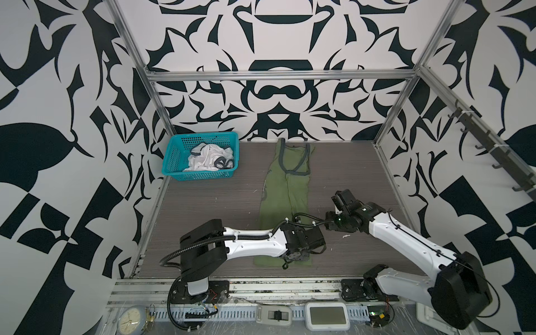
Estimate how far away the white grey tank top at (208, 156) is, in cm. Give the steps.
Edges: (208, 142), (208, 171)
Real size ≈ 13.9 cm
Apparent size = 171 − 142 = 29 px
Focal length ≈ 210 px
Distance from the camera = focal length × real size ÷ apparent size = 210 × 13.9 ÷ 29 = 100.7 cm
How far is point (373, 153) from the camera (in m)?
1.215
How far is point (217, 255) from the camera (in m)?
0.423
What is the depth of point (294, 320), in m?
0.704
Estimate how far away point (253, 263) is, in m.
0.811
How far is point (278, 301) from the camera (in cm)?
74.1
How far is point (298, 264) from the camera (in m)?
0.794
